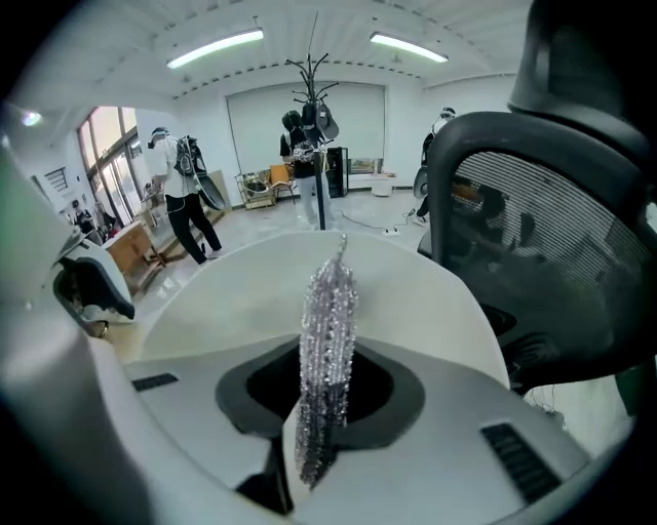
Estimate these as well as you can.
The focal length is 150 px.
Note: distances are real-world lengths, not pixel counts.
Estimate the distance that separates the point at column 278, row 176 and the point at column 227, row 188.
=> 131 centimeters.
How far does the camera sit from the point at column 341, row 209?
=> 269 centimeters.
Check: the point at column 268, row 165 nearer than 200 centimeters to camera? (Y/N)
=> N.
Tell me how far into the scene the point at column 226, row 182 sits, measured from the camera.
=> 299 centimeters.
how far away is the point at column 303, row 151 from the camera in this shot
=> 137 centimeters.
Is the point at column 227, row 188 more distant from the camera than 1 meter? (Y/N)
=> Y.
